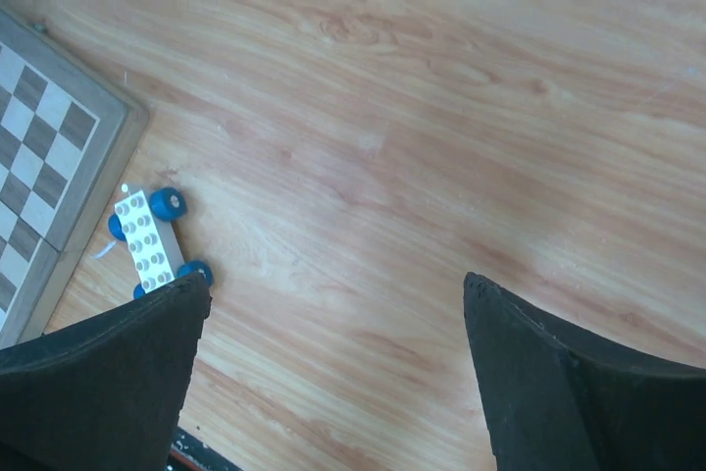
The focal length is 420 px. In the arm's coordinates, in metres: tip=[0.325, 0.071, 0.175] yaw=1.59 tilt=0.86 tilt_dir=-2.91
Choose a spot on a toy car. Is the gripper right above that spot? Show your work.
Toy car: at (148, 210)
Where the gripper would land: (398, 248)
Gap right in the image ≈ -0.194 m
Gap up in the image ≈ 0.031 m
Image right, in the arm's axes = (cos(yaw), sin(yaw)) = (cos(1.59), sin(1.59)) = (-0.019, 1.000)
Image up, in the arm's axes = (-sin(yaw), cos(yaw)) = (-1.000, -0.019)
Move = gap right × image right + gap up × image up = -0.194 × (-0.019, 1.000) + 0.031 × (-1.000, -0.019) = (-0.027, -0.195) m
New position = tip + move = (0.325, 0.071) + (-0.027, -0.195) = (0.298, -0.124) m
Length of the move = √((-0.027)² + (-0.195)²) = 0.197 m
Lined up (within 0.02 m)? 0.197 ≥ 0.02, so no
